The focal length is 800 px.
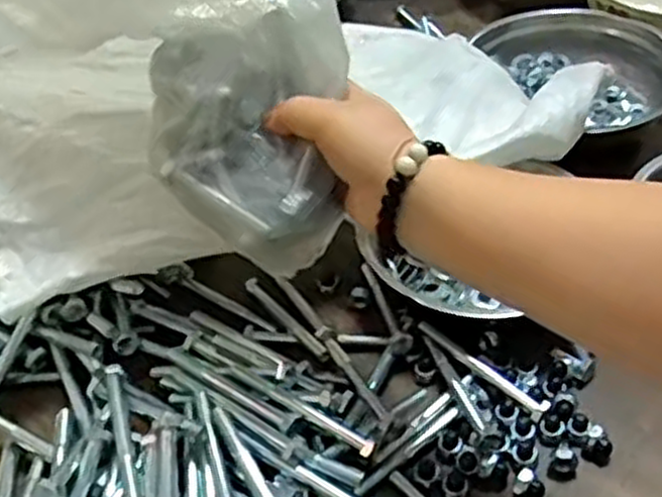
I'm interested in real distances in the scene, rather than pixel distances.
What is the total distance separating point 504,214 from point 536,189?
0.81 inches

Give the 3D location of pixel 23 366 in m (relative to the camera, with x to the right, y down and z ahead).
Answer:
(-0.206, 0.079, 0.592)

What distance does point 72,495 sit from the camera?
50.2 centimetres

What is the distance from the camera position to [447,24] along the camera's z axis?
37.98 inches

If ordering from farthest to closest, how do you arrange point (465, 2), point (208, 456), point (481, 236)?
1. point (465, 2)
2. point (208, 456)
3. point (481, 236)

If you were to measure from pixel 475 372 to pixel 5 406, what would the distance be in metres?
0.317

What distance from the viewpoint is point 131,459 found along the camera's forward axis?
1.622 ft

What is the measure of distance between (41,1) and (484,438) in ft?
1.256

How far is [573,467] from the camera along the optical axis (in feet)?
1.588

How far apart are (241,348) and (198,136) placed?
171 millimetres

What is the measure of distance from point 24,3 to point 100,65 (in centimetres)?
14.2

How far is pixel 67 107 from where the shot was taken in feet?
1.940

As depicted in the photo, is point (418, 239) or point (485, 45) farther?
point (485, 45)

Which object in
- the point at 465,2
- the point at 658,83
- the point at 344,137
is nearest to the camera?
the point at 344,137

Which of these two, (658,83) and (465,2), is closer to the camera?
(658,83)

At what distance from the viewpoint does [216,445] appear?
49.4 cm

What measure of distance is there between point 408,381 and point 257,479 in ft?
0.429

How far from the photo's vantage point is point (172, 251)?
0.574m

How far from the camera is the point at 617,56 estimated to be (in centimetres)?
80.2

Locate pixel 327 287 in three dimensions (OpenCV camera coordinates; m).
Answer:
(0.000, 0.029, 0.625)

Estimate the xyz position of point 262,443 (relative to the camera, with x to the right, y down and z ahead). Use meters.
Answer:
(-0.038, 0.115, 0.495)

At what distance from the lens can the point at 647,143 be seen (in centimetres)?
72.3

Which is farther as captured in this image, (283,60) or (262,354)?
(262,354)
